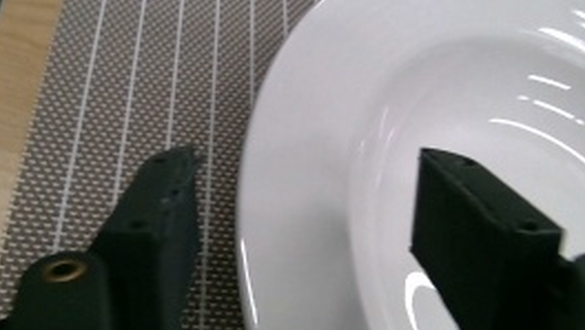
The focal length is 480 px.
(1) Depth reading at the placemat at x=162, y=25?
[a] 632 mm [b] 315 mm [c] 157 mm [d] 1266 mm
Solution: [c]
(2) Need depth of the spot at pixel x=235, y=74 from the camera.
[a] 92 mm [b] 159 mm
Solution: [b]
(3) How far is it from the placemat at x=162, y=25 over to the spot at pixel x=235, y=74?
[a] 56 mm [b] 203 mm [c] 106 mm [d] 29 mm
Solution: [d]
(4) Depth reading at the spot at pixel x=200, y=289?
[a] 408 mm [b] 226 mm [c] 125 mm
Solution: [c]
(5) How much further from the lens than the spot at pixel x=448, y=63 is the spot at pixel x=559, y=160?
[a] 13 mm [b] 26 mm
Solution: [b]
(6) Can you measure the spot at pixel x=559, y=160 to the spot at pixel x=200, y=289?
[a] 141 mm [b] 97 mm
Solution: [a]
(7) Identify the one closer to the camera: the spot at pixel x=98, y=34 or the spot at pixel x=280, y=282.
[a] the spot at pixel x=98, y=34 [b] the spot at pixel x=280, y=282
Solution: [b]
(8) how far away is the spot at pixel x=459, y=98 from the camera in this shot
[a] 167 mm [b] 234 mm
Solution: [a]
